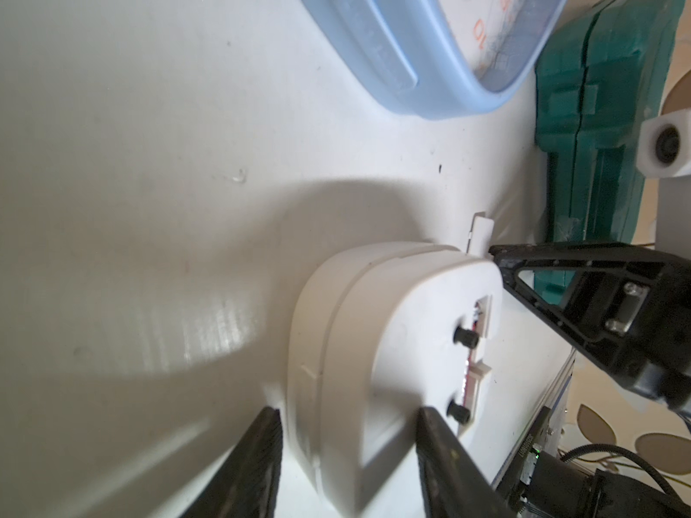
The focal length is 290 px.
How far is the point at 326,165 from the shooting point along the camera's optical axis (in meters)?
0.093

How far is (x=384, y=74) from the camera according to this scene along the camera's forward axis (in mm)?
83

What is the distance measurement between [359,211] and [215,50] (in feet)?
0.197

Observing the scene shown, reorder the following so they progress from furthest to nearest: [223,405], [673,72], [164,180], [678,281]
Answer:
[673,72] → [678,281] → [223,405] → [164,180]

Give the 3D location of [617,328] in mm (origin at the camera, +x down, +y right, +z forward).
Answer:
(38, 161, 169)

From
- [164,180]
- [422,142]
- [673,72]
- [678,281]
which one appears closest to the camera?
[164,180]

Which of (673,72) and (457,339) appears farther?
(673,72)

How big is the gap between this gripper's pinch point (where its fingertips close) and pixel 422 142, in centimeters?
10.5

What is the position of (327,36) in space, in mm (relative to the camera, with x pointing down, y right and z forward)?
(-61, -5, 84)

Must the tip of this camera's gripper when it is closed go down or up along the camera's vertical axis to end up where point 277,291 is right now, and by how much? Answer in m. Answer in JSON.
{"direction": "up", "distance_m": 0.041}

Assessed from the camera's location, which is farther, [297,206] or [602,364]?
[602,364]

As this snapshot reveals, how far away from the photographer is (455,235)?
0.159 meters

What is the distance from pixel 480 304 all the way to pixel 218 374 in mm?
98

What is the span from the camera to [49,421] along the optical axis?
0.207 ft

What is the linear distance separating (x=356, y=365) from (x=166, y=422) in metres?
0.054

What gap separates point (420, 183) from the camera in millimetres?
126

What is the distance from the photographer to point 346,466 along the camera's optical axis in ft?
0.259

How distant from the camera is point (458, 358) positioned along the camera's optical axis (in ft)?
0.349

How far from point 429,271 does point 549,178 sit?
0.226m

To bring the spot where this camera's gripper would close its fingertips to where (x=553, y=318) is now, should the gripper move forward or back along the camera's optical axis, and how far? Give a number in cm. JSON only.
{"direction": "forward", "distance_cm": 9.5}

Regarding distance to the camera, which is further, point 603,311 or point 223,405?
point 603,311

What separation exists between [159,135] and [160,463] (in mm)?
80

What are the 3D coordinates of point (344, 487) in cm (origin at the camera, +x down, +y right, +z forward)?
(6.0, 0.0, 8.1)

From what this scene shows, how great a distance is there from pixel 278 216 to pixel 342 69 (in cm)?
4.8

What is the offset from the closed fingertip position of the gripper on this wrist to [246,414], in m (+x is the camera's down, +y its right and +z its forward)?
(-0.003, -0.034, 0.000)

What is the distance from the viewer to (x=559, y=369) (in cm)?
48.7

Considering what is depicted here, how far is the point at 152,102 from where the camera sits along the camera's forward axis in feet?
0.201
